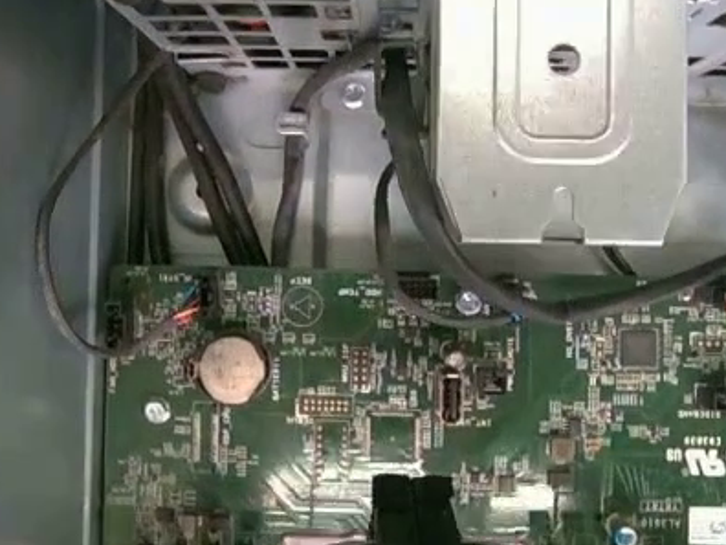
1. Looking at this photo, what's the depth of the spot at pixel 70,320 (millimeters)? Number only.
203
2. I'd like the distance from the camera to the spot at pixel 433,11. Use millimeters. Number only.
143
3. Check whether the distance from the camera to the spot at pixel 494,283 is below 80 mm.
no
